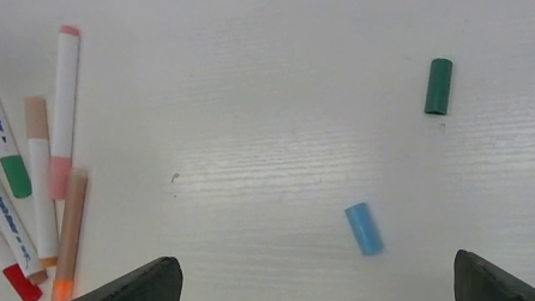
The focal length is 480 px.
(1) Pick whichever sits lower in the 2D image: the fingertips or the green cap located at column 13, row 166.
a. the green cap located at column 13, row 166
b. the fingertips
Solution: b
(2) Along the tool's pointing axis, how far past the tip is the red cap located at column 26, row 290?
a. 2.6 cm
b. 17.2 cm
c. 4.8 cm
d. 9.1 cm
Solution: d
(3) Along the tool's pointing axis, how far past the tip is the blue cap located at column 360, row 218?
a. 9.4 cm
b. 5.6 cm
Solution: a
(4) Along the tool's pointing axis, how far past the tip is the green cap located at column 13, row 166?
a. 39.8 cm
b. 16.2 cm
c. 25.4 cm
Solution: b
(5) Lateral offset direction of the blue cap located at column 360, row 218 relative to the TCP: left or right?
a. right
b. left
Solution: a
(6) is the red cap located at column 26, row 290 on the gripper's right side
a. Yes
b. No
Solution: b
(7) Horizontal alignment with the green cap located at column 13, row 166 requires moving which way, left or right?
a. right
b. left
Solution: b
